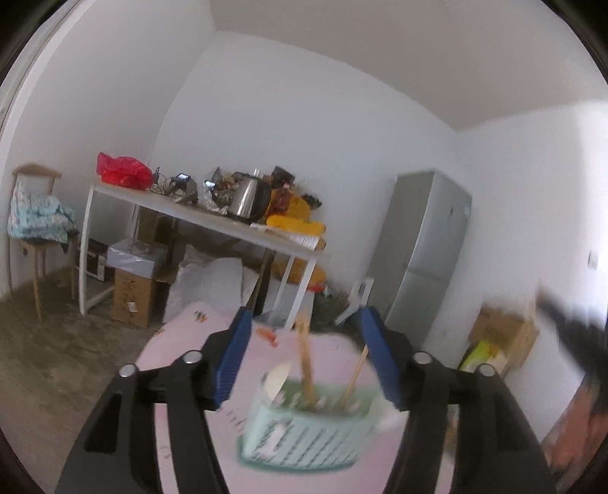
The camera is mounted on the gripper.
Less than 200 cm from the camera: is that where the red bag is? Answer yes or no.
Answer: yes
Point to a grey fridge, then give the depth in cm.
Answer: (426, 255), 170.1 cm
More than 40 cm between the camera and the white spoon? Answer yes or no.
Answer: no
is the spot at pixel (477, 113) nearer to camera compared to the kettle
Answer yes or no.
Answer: no
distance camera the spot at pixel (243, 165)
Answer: 190.8 cm
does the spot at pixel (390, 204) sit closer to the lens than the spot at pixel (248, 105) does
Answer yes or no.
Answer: no
